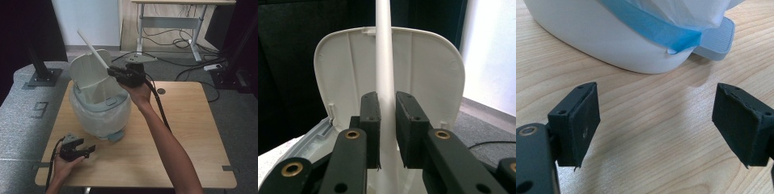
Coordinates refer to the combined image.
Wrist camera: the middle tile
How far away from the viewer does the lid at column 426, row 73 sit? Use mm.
177
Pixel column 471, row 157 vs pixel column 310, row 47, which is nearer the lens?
pixel column 471, row 157
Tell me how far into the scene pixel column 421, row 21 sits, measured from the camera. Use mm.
1300
